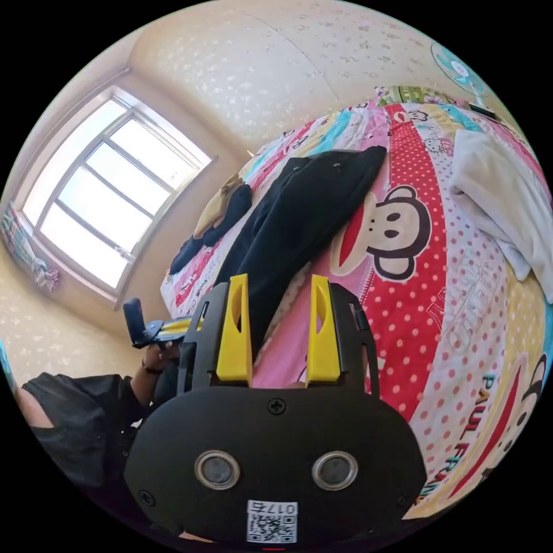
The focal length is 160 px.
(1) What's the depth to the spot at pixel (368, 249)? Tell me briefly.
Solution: The camera is 22.2 cm from the spot at pixel (368, 249).
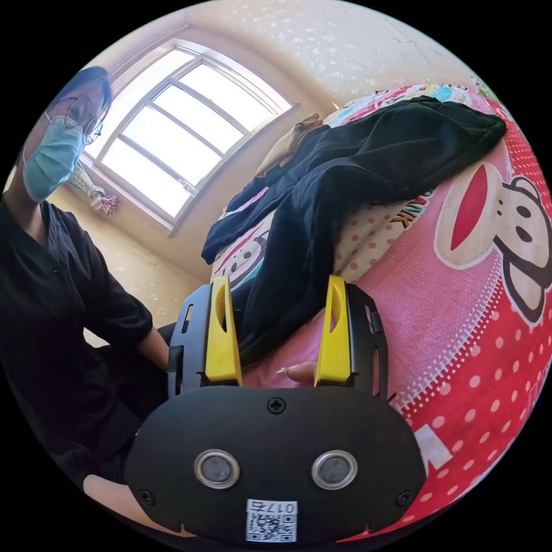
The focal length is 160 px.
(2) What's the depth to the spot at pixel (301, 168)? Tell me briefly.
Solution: The camera is 34.7 cm from the spot at pixel (301, 168).
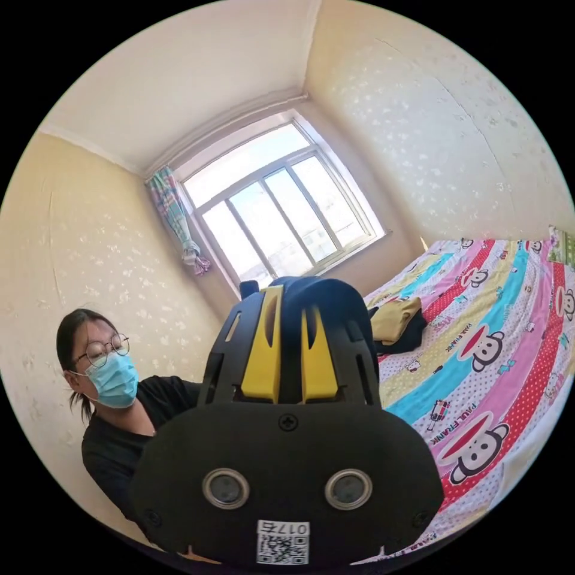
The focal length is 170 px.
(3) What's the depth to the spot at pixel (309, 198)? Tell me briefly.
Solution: The camera is 170.8 cm from the spot at pixel (309, 198).
